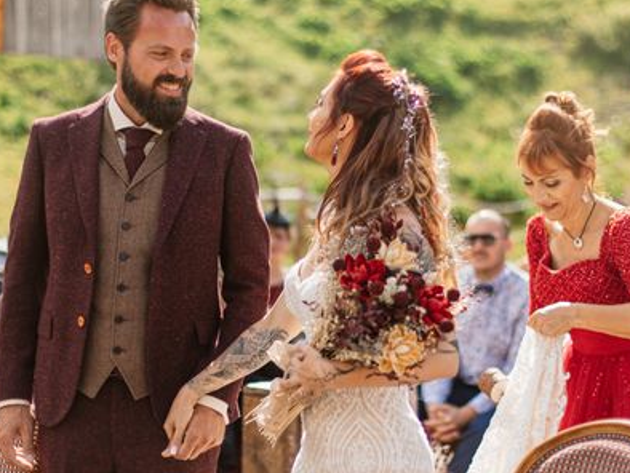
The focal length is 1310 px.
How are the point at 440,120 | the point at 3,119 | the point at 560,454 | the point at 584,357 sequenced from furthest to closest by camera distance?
the point at 440,120, the point at 3,119, the point at 584,357, the point at 560,454

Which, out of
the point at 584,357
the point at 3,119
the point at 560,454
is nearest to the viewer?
the point at 560,454

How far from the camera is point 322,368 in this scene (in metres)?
3.06

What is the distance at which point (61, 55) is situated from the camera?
395 inches

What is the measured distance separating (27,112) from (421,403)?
1599 cm

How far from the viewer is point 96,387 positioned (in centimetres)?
311

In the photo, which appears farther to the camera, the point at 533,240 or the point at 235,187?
the point at 533,240

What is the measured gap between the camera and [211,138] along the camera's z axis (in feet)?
10.6

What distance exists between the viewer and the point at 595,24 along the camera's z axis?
89.7 feet

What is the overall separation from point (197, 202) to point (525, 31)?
25.6 m

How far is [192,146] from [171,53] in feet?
0.76

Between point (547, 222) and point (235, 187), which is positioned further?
point (547, 222)

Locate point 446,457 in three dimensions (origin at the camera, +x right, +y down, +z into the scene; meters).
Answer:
(0.58, 0.97, 5.79)

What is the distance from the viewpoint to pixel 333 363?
3.08m

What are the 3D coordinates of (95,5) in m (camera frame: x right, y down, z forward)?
(-1.73, -1.81, 10.29)

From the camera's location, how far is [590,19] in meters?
27.6

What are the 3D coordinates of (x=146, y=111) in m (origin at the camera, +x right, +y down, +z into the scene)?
(-0.40, -0.30, 3.14)

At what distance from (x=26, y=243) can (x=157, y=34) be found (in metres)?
0.61

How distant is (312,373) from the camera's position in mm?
3069

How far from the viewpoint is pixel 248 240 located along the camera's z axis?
3209mm

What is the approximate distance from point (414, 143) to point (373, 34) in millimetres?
24232

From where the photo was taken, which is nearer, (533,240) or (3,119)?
(533,240)

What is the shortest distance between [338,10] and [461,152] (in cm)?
553
